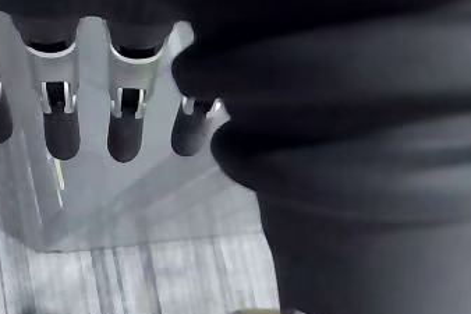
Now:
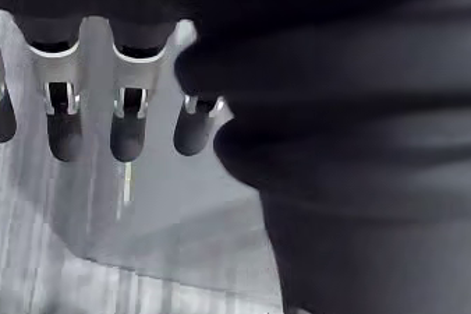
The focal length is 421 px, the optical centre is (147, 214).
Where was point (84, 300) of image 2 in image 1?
[61, 294]
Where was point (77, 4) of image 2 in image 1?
on the gripper
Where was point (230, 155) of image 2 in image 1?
on the gripper
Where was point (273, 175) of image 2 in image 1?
on the gripper
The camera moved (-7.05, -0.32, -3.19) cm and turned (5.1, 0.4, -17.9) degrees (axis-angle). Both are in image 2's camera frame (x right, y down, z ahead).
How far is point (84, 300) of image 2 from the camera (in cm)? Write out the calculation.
In image 1: (61, 294)
Lens distortion: small
Corrected for the turn = (61, 294) rotated by (-5.1, -0.4, 17.9) degrees = (30, 301)
Disparity in x = 30 − 84 = -54 px
Pixels from centre = 30 − 147 = -117 px
Depth = (focal length × move right − pixels from centre × move ahead) / disparity = (421 × (-7.05) − (-117) × (-3.19)) / (-54) = (-2968.05 − 373.23) / (-54) = -3341.28 / (-54) = 61.9 cm
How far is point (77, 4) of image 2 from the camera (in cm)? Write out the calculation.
In image 1: it moves with the camera, so can't triangulate
Depth ≈ 8.7 cm
